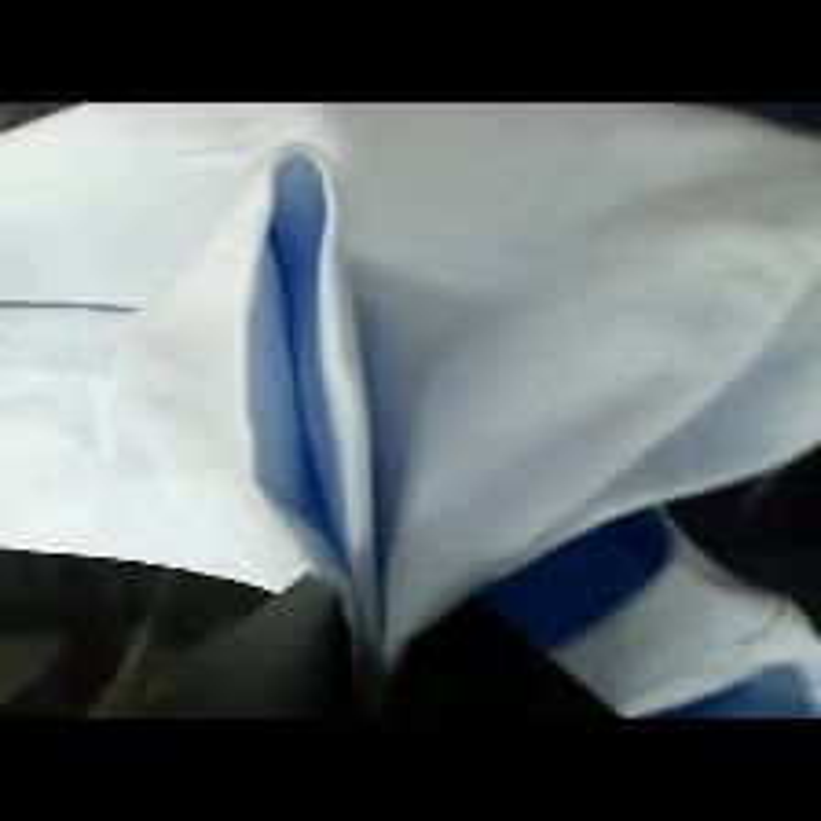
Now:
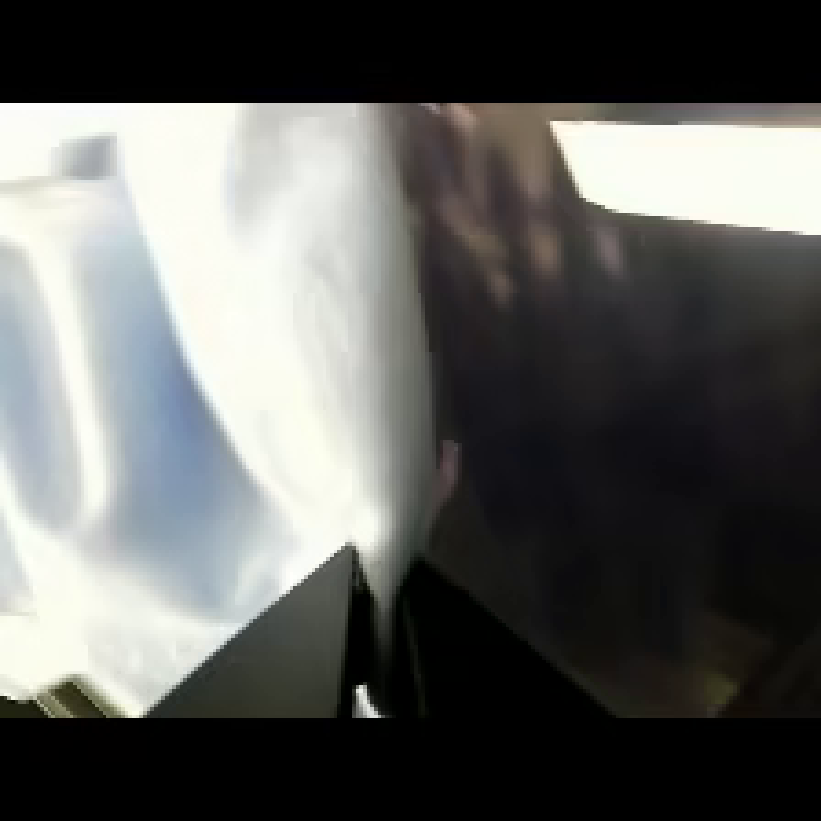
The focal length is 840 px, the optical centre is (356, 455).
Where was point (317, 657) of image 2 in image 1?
on the gripper
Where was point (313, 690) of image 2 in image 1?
on the gripper
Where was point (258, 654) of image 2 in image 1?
on the gripper
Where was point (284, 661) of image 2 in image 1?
on the gripper
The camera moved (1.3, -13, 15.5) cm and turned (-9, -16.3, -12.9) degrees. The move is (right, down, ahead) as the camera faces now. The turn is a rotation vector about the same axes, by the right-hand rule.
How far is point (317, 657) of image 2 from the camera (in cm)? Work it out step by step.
Same point in image 1: it moves with the camera, so can't triangulate
Depth: about 11.5 cm
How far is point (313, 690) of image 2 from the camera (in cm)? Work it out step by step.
Same point in image 1: it moves with the camera, so can't triangulate
Depth: about 10.8 cm
